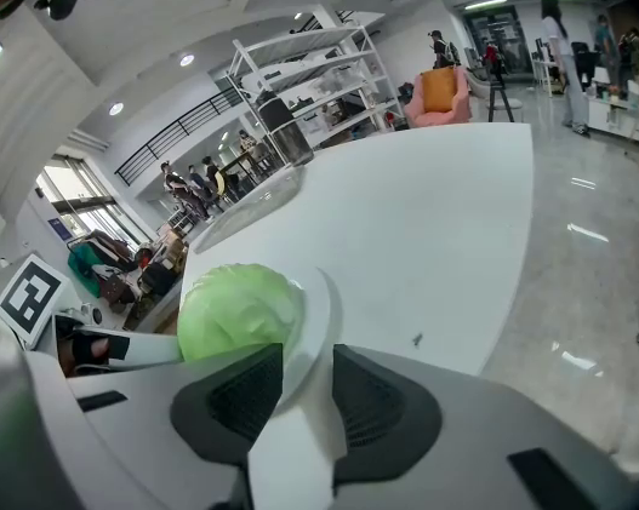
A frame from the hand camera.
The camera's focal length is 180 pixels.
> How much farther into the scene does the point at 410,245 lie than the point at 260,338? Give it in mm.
34 millimeters.
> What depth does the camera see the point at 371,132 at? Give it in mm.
2755 millimeters.
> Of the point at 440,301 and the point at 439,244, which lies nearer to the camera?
The point at 440,301.
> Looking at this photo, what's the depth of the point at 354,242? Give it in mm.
179 millimeters.
